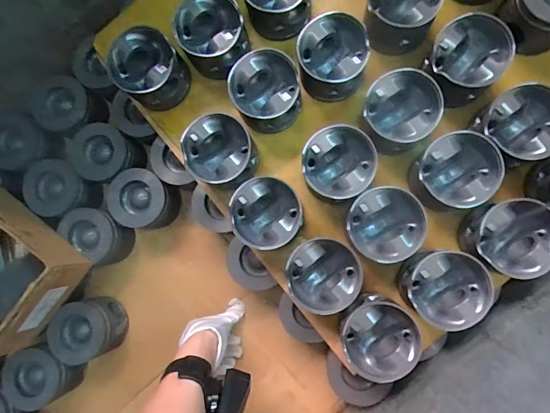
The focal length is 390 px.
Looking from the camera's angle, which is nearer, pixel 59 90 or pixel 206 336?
pixel 206 336

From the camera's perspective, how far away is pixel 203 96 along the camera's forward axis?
56.7cm

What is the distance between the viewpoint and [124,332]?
626mm

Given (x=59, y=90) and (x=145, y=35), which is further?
(x=59, y=90)

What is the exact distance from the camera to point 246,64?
49.0 centimetres

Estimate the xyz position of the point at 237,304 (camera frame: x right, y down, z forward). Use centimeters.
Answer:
(-6.0, 15.7, 61.4)

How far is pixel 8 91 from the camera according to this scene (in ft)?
1.982

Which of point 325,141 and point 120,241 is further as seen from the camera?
point 120,241

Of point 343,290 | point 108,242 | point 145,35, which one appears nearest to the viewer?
point 343,290

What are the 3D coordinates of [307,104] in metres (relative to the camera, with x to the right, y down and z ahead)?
(0.045, -0.143, 0.541)

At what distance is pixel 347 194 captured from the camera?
46.4cm

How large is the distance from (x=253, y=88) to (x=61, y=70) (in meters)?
0.325

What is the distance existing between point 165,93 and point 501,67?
1.385 ft

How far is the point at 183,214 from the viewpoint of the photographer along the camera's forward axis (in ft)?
2.097

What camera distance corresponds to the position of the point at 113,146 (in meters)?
0.598

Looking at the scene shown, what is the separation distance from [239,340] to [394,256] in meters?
0.292

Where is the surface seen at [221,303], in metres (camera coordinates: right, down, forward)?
(-0.088, 0.159, 0.635)

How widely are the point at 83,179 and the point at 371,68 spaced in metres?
0.471

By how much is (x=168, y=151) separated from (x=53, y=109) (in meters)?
0.217

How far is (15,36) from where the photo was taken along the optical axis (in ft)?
1.769

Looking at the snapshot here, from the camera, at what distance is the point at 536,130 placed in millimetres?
459

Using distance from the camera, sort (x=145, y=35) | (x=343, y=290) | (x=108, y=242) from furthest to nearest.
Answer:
(x=108, y=242), (x=145, y=35), (x=343, y=290)

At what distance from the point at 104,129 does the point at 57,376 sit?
14.97 inches
